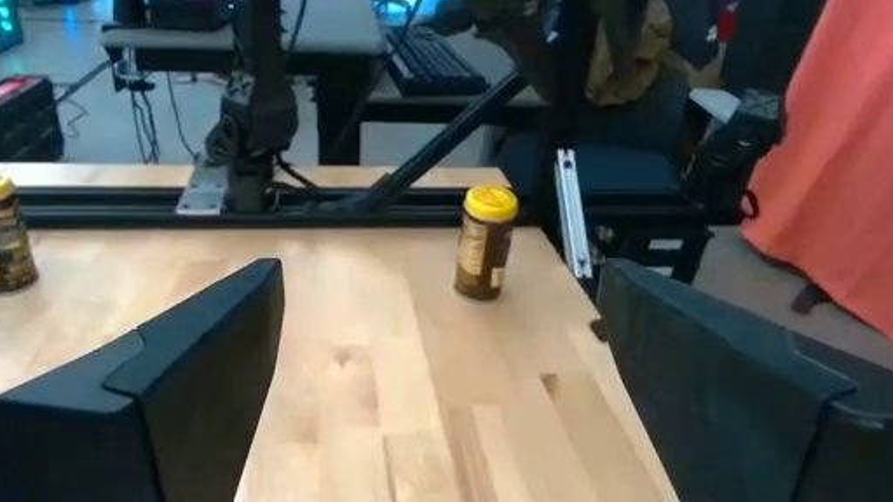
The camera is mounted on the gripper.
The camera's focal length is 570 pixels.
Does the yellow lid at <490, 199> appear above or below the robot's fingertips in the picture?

above

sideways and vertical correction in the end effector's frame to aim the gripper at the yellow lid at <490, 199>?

8.6 cm to the right, 13.3 cm down

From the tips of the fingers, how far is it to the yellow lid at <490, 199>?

43.7 cm

